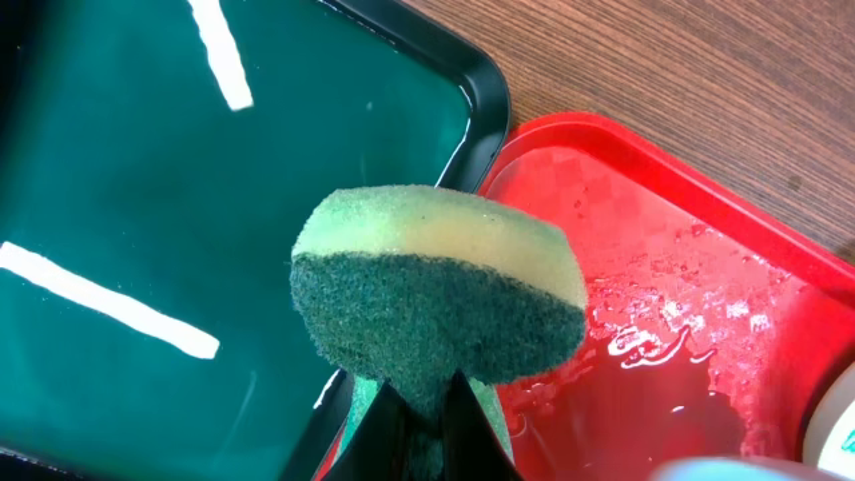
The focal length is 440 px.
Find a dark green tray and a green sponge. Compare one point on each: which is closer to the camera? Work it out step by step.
Dark green tray: pixel (164, 186), depth ≈ 18.8 cm
Green sponge: pixel (437, 286), depth ≈ 7.7 cm
Depths: 7.7 < 18.8
Closer: green sponge
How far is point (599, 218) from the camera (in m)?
0.211
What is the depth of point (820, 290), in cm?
23.3
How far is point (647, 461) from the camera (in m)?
0.253
